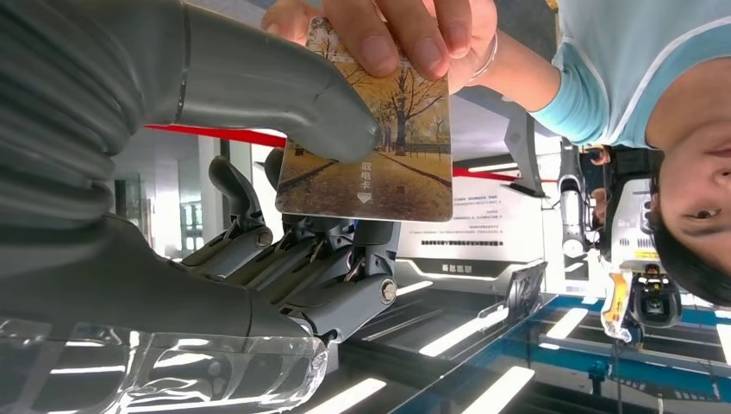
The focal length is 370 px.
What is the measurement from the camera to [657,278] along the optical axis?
1449mm

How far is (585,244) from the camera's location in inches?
63.43

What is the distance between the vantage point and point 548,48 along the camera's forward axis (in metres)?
2.549

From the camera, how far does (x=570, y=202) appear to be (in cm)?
163.9
